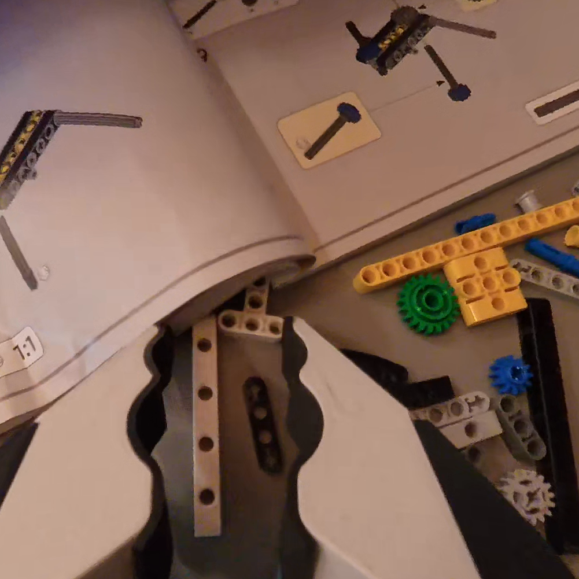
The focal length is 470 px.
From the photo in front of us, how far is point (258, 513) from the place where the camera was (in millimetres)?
139

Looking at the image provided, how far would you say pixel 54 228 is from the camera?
0.140 m

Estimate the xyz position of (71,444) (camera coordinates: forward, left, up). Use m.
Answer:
(0.079, 0.041, -0.029)

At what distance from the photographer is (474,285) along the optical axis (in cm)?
17.7

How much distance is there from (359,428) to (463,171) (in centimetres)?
13.8

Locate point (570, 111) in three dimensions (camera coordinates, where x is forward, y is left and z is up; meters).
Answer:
(0.220, -0.111, 0.067)

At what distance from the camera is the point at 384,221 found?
7.23 inches

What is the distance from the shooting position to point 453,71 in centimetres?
21.7

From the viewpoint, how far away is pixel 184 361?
0.153 meters

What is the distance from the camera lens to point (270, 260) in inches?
5.42

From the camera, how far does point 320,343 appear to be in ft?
0.396

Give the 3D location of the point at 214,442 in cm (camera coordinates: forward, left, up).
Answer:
(13.9, 2.4, -4.9)

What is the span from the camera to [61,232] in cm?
14.0
